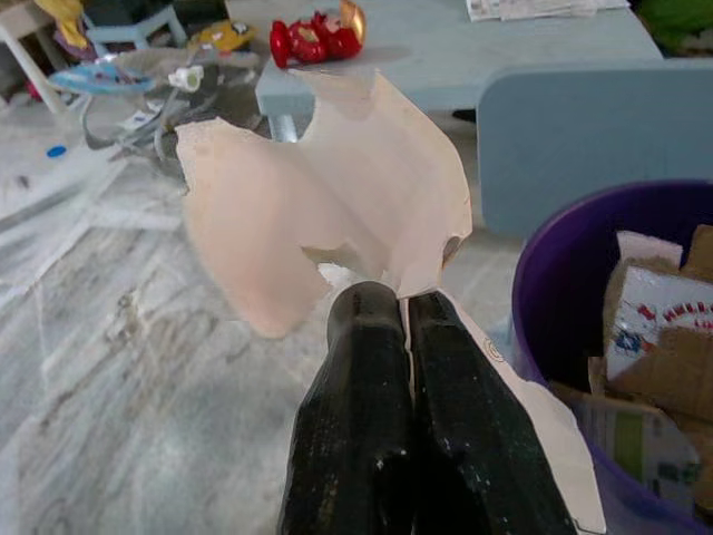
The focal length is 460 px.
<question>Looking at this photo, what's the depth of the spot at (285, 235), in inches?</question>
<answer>4.7in</answer>
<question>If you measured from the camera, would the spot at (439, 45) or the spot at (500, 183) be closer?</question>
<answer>the spot at (500, 183)</answer>
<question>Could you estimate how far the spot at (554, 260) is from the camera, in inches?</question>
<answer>14.8in</answer>
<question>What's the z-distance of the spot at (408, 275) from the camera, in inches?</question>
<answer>4.1in</answer>
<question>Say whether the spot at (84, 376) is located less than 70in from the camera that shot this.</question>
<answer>yes</answer>
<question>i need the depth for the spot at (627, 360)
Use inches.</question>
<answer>14.0in</answer>
